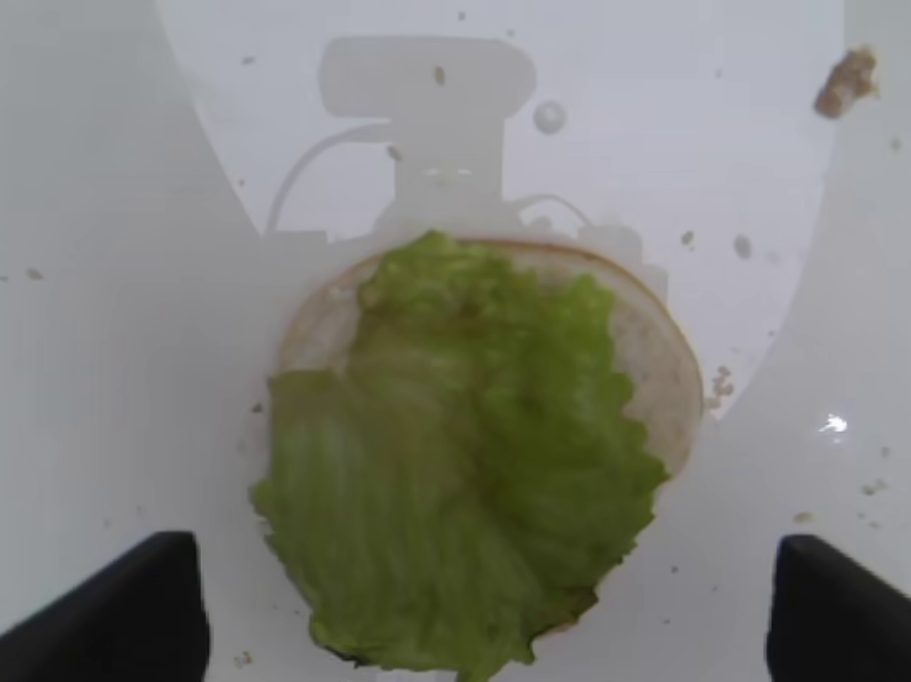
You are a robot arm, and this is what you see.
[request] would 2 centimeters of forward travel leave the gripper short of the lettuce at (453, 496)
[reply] Yep
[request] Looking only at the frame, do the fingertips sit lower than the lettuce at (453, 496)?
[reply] Yep
